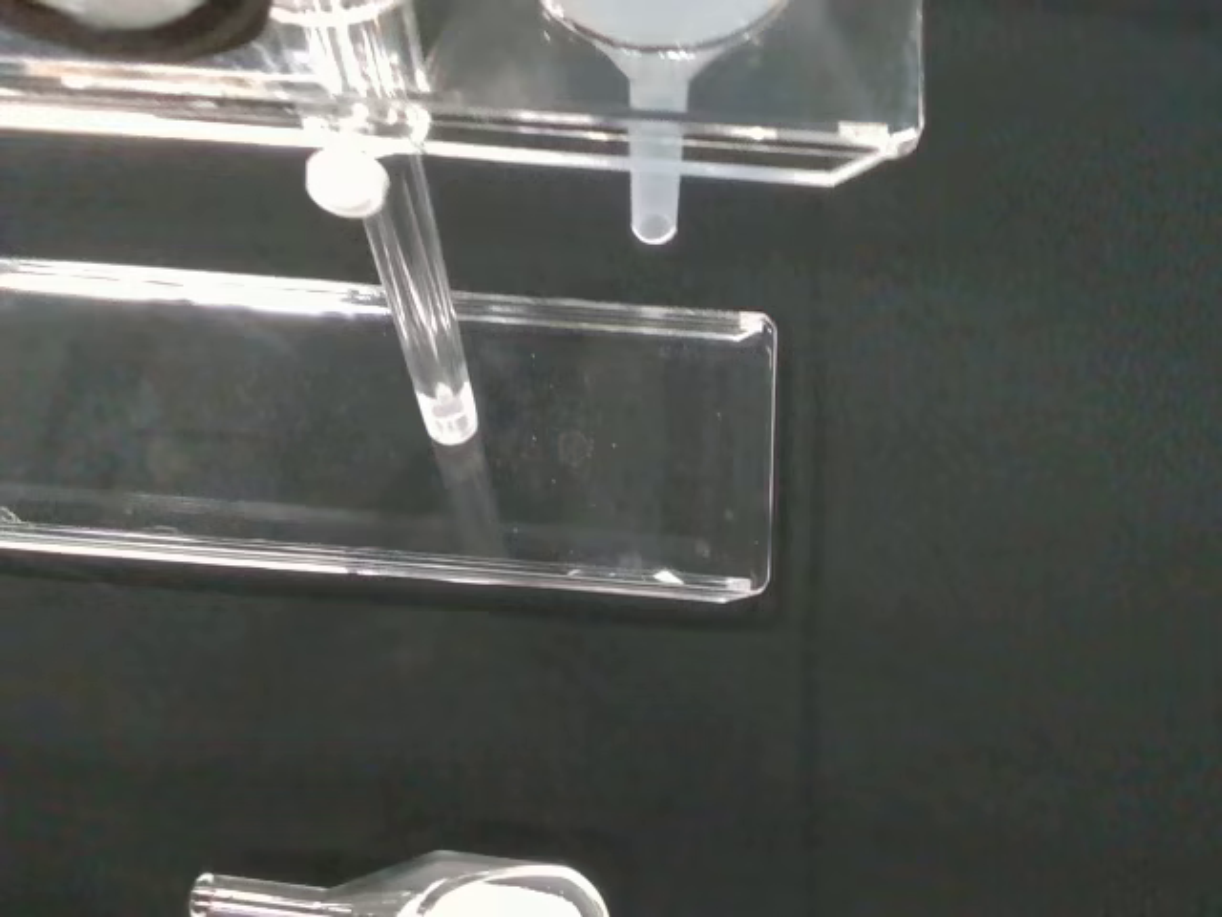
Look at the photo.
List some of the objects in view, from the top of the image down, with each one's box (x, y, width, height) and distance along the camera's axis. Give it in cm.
- clear acrylic rack: [0, 0, 922, 602]; 35.8 cm
- clear glass separatory funnel: [273, 0, 204, 445]; 18.7 cm

